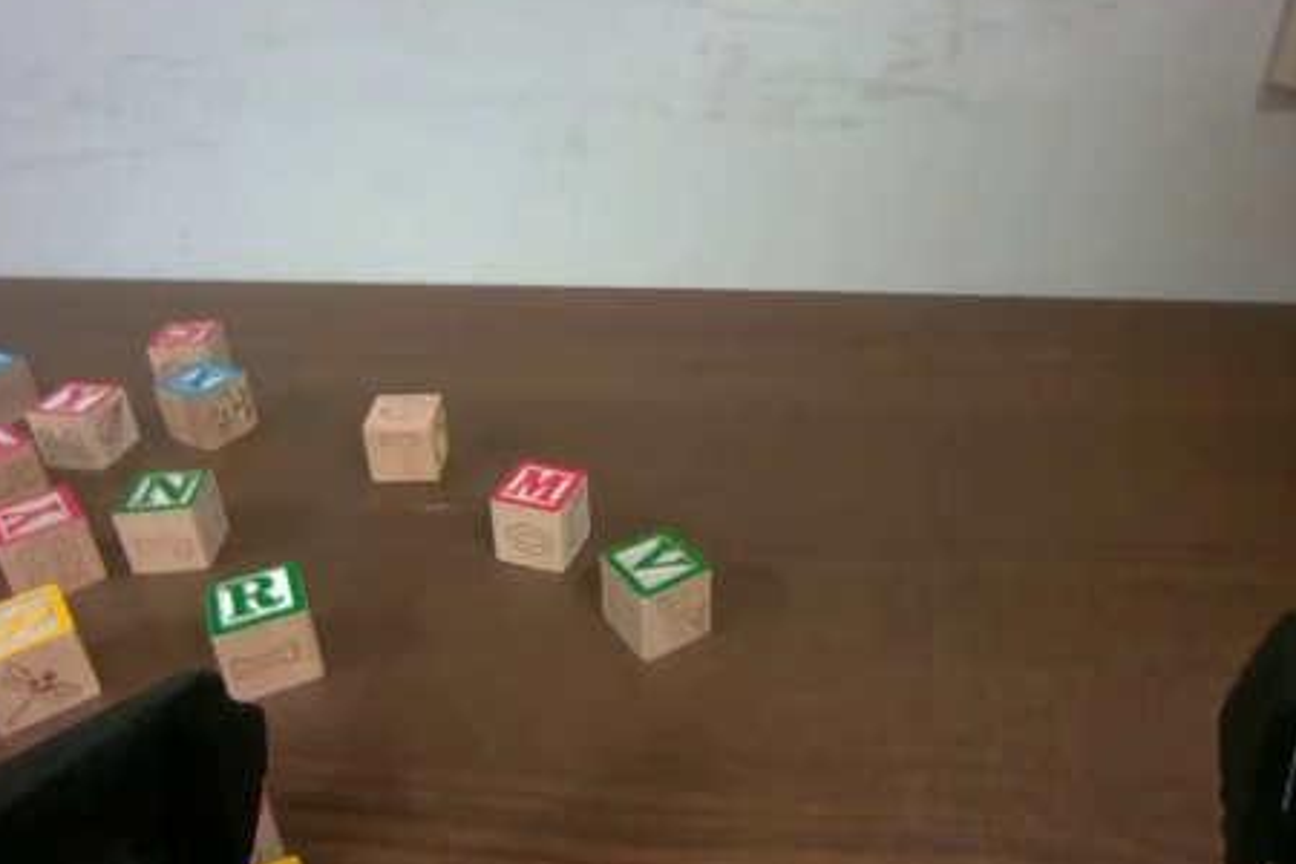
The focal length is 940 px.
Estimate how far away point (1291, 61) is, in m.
0.546
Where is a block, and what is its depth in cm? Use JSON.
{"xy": [655, 571], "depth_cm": 33.1}
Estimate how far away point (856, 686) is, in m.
0.326
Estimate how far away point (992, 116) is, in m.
0.573
